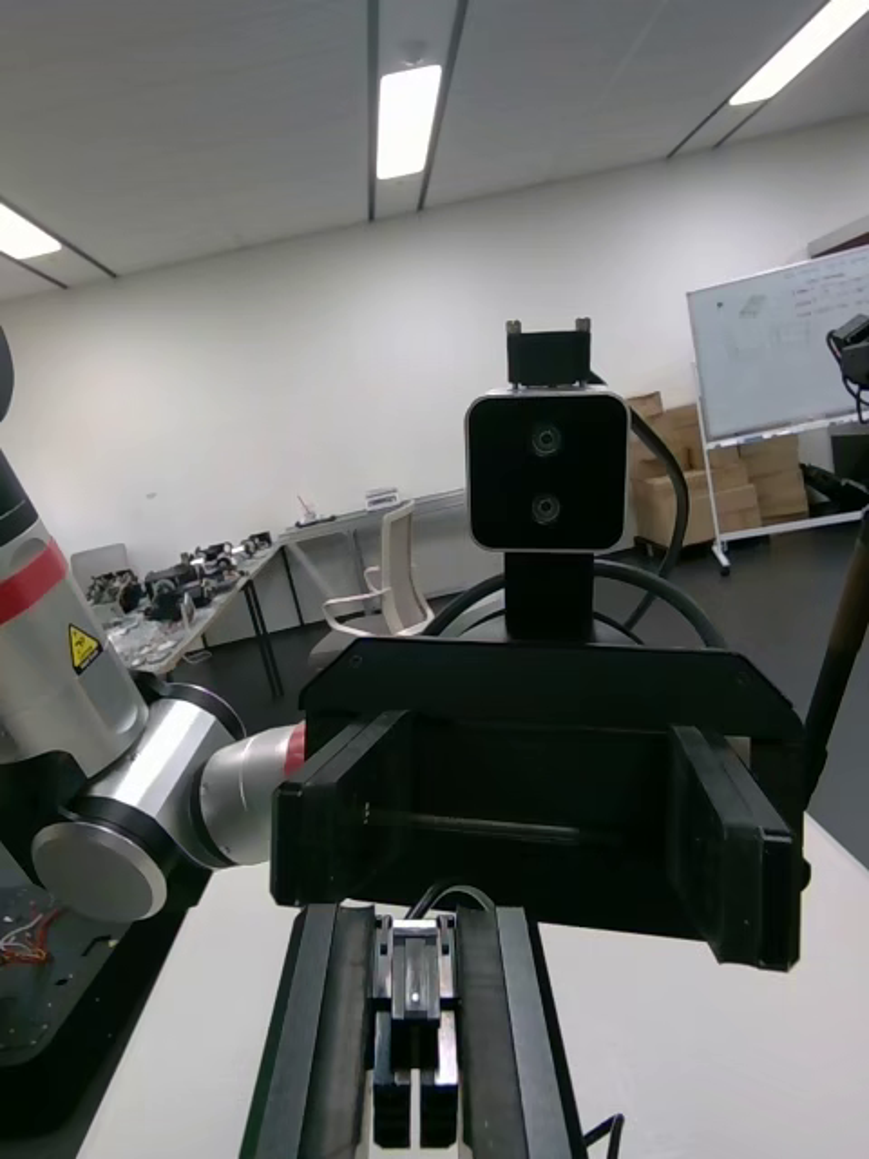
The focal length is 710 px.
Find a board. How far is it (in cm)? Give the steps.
Position in the image: (761, 352)
Edge pixels: (773, 271), (802, 421)
Size in pixels = √((802 − 773)² + (421 − 271)²) = 153 px
Physical size ≈ 89.9 cm
Distance = focal length × physical size ÷ size in pixels = 710 × 89.9 ÷ 153 = 417.2 cm
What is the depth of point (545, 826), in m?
0.156
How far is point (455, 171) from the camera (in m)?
4.155
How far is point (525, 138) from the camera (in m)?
3.941
